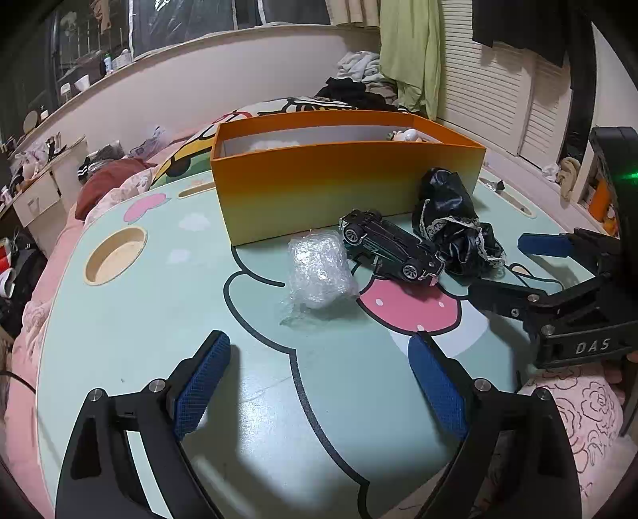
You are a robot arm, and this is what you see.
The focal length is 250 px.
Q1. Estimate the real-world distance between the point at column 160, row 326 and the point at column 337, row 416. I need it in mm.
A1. around 112 mm

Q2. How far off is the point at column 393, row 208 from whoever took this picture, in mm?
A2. around 189 mm

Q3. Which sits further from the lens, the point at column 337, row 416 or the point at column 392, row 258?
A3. the point at column 392, row 258

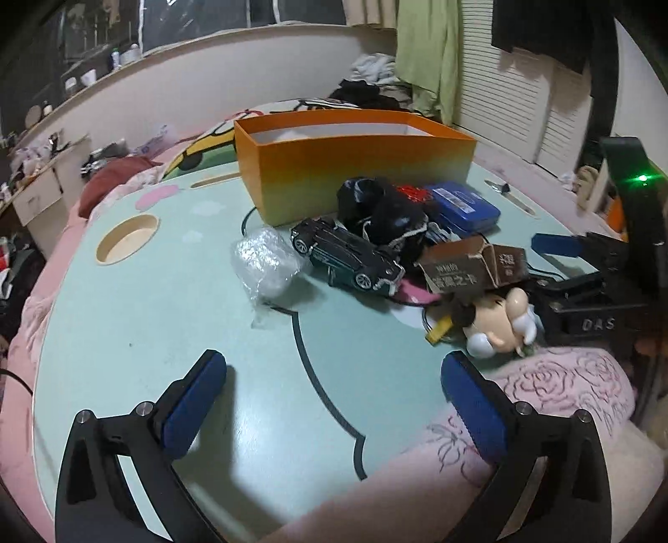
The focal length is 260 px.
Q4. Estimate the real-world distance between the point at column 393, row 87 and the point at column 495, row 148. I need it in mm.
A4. around 614 mm

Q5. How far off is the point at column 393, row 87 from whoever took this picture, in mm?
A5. around 1033 mm

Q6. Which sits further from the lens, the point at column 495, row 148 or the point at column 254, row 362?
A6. the point at column 495, row 148

